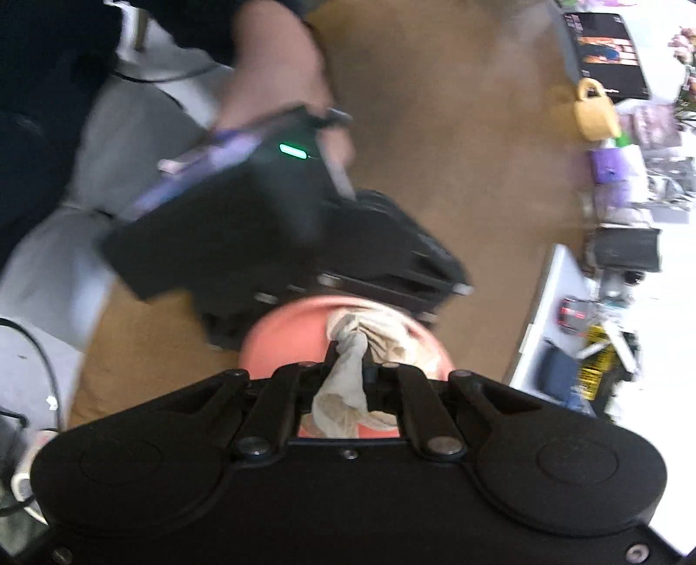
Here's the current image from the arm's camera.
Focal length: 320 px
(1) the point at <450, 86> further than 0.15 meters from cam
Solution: Yes.
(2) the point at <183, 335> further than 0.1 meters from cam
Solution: Yes.
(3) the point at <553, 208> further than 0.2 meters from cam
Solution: Yes.
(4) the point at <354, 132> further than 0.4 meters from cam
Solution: No.
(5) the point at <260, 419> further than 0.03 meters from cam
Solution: Yes.
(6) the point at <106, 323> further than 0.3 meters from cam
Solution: No.
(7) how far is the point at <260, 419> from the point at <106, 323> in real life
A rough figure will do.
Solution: Around 0.20 meters.
